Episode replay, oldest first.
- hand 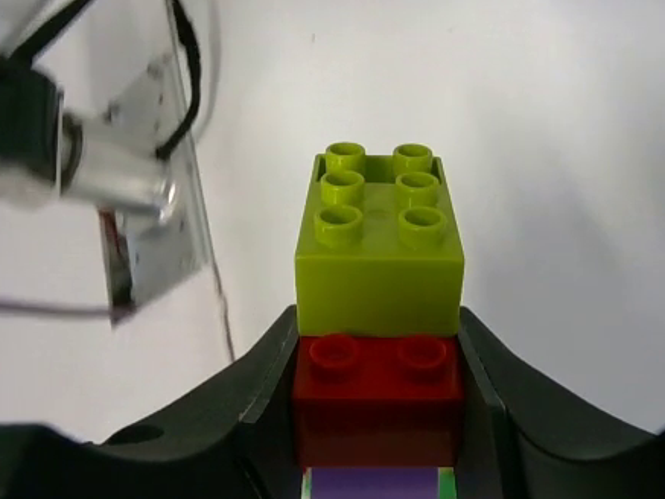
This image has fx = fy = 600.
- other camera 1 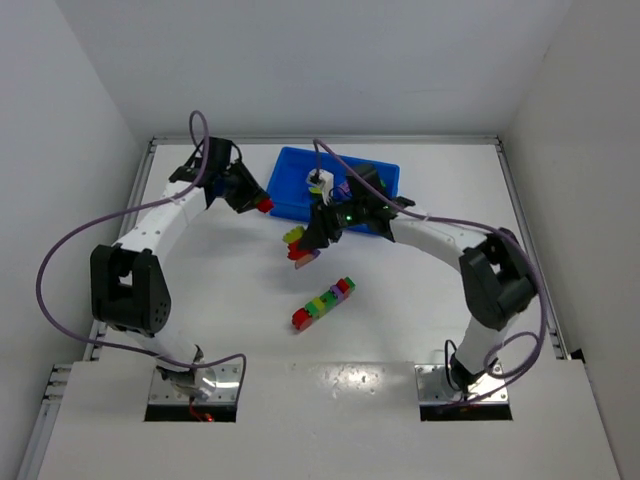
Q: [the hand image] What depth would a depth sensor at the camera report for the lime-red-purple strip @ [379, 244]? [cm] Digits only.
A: 11.8
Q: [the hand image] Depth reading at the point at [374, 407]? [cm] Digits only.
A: 10.9
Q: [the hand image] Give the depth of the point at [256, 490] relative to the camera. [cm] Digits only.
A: 8.2
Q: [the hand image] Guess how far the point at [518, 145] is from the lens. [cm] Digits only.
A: 30.3
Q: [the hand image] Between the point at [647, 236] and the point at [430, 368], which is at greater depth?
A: point at [647, 236]
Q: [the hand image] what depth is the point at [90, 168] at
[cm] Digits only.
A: 44.0
